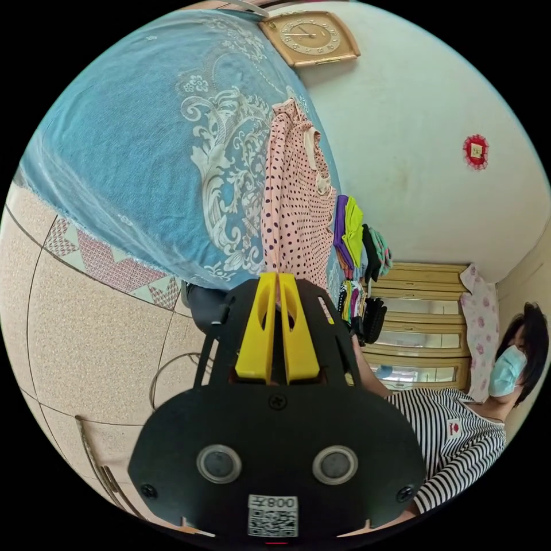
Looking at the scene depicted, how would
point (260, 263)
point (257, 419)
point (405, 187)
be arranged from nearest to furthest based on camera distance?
point (257, 419) < point (260, 263) < point (405, 187)

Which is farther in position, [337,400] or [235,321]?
[235,321]

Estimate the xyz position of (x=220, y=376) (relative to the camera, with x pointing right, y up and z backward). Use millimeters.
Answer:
(-24, -41, -59)

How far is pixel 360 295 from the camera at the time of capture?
3.579 ft

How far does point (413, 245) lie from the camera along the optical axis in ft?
4.717

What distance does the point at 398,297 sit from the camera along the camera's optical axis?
5.336ft

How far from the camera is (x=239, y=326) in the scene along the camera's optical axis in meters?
0.080

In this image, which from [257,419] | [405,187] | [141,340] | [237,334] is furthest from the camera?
[405,187]

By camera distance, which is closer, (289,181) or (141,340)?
(289,181)

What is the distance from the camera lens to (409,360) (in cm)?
133.3

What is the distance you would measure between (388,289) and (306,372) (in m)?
2.143

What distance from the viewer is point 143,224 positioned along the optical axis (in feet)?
0.464

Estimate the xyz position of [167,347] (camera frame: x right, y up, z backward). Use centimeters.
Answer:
(-53.2, -32.5, -63.4)

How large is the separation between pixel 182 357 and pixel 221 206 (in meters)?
0.824

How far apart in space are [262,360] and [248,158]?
0.311m

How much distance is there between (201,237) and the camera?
193 millimetres

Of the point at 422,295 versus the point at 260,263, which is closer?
the point at 260,263

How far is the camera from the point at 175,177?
0.137 metres

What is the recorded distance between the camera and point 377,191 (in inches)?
39.34

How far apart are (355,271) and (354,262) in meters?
0.240

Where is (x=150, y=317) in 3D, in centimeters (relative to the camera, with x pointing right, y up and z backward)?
(-56.1, -16.2, -57.0)

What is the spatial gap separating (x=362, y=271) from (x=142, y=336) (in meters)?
1.520

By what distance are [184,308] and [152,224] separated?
685mm
